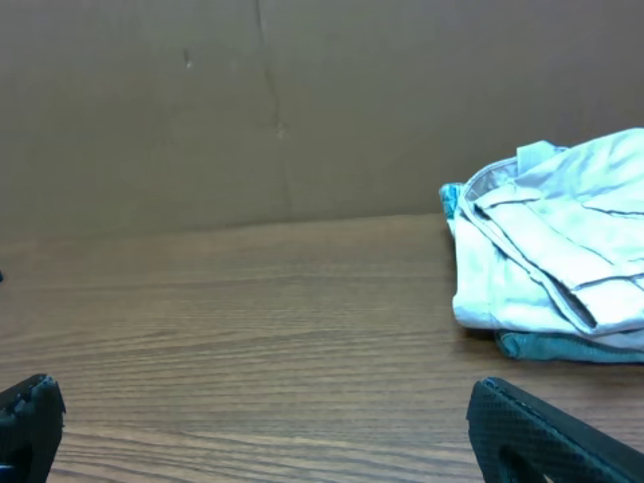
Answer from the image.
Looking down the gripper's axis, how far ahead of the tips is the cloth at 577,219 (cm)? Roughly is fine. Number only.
28

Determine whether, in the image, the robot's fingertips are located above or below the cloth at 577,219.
Below

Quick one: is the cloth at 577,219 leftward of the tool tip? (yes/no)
No

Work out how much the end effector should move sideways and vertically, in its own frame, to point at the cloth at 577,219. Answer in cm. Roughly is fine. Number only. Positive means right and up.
[27, -7]

